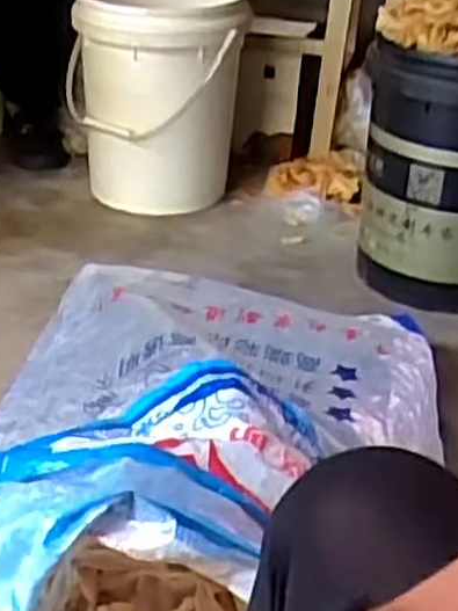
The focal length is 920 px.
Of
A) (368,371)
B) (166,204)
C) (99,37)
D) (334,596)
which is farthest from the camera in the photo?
(166,204)

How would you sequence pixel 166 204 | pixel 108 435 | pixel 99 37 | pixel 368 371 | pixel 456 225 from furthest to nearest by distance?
1. pixel 166 204
2. pixel 99 37
3. pixel 456 225
4. pixel 368 371
5. pixel 108 435

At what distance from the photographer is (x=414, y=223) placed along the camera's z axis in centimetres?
137.0

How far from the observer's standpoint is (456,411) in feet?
4.007

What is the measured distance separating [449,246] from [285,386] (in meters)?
0.486

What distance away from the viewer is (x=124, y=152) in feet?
5.483

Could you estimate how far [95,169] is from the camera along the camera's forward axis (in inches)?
68.61

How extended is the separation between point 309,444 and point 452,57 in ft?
2.072

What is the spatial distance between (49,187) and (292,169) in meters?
0.463

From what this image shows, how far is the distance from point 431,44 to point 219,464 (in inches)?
30.09

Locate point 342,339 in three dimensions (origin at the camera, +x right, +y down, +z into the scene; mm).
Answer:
(132, 41, 1104)

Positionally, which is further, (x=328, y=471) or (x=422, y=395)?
(x=422, y=395)

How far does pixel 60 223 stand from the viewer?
1645 mm

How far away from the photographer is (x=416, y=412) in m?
1.023

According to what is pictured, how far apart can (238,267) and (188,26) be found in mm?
393

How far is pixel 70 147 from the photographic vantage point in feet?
6.107

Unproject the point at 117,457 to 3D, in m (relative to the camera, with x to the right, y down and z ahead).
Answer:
(-0.085, 0.117, 0.697)

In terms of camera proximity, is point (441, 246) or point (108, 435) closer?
point (108, 435)

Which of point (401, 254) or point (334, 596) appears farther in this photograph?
point (401, 254)

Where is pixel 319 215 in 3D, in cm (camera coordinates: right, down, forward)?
(15.7, -15.7, 167.3)

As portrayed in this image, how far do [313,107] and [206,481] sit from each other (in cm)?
138.1

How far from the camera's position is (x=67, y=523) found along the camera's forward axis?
581mm

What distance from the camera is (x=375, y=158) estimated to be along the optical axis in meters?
1.366
